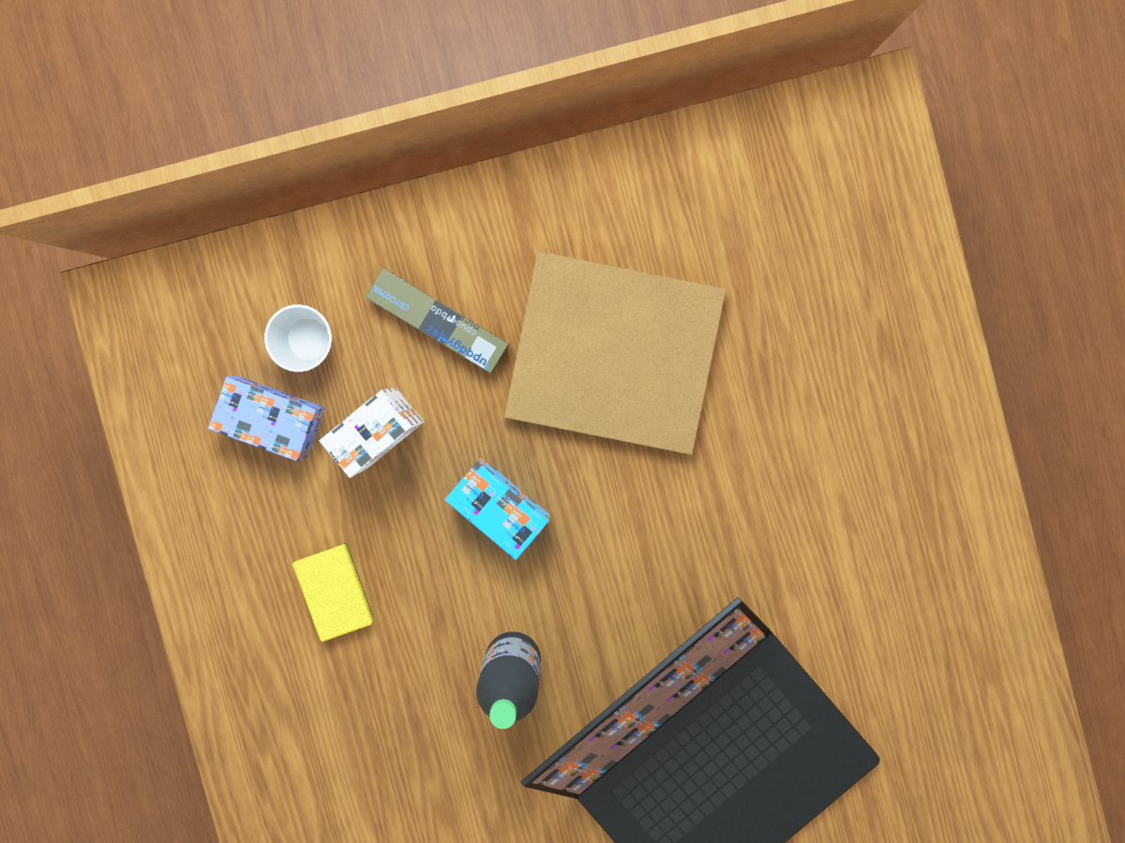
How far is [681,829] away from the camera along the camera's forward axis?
1.878m

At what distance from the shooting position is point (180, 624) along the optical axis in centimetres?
188.0

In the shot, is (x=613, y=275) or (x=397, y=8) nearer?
(x=613, y=275)

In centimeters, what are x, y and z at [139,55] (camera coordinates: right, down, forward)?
(-77.8, -67.3, 253.4)

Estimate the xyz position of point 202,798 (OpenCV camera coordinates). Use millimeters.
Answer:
(-678, 710, 2595)

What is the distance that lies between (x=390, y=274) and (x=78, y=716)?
1270 millimetres

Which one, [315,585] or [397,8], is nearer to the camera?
[315,585]

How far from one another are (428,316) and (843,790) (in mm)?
851

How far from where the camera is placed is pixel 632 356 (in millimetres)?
1830

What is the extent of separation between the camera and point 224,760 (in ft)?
6.193

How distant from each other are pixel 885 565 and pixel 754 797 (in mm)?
363

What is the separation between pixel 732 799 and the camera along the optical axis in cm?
187.6

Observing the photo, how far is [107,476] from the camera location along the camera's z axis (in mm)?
2568

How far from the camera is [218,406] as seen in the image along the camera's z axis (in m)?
1.794

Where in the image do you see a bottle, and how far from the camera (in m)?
(509,678), 1.662 m

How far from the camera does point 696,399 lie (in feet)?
6.012

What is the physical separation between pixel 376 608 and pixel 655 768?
0.438 meters
